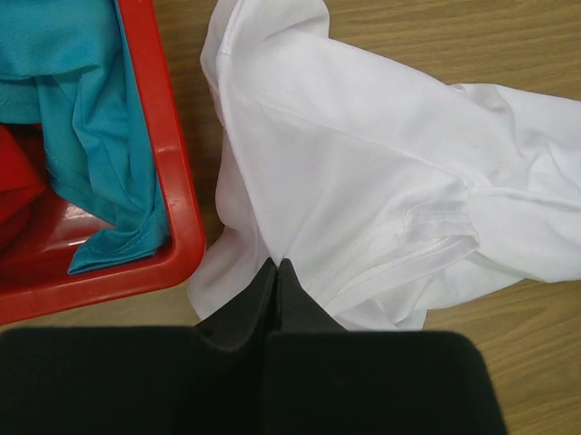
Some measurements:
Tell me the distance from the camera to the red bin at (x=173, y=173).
Around 15.5 centimetres.
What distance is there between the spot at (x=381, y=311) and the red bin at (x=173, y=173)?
Around 15.8 centimetres.
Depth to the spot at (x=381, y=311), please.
Around 23.5 centimetres.
